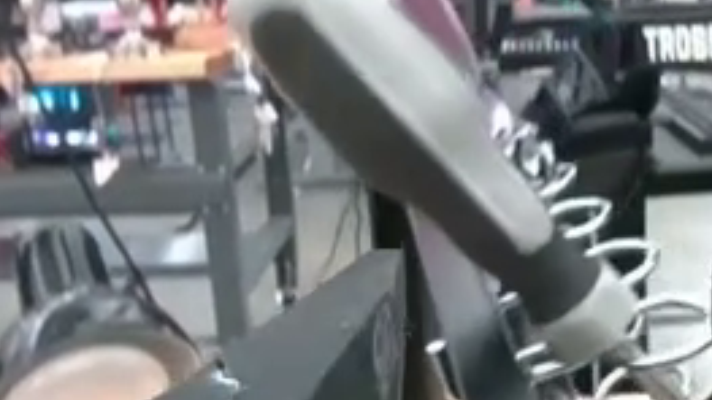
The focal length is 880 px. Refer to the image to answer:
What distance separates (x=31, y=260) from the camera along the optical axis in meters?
0.649

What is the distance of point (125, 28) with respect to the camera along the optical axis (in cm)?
254.7

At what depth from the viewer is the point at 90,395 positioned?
22.99 inches

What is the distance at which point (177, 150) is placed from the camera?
275.4 centimetres

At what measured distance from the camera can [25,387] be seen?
56.9 centimetres

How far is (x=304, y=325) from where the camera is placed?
0.273ft

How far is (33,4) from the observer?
246.9 cm
